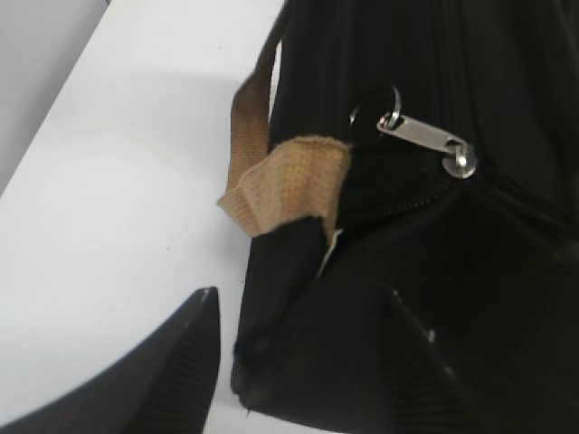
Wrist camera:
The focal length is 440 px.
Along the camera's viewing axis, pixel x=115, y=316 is 9.9 in out.
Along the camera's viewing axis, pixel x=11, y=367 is 9.7 in out.
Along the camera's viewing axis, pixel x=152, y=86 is 12.4 in out.
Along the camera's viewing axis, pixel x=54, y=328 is 9.9 in out.
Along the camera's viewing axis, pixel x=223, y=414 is 9.1 in out.
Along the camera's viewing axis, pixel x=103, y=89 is 12.5 in out.
